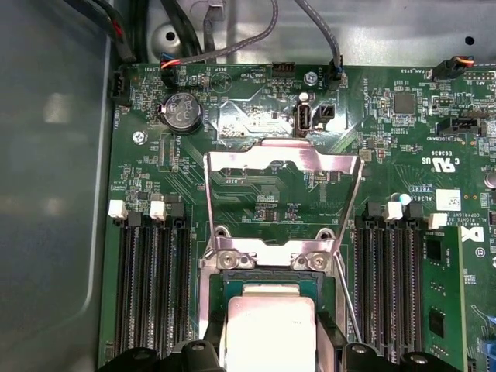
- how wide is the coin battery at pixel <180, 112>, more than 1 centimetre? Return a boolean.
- True
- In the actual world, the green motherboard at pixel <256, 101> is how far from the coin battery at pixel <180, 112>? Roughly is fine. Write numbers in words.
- Four centimetres.
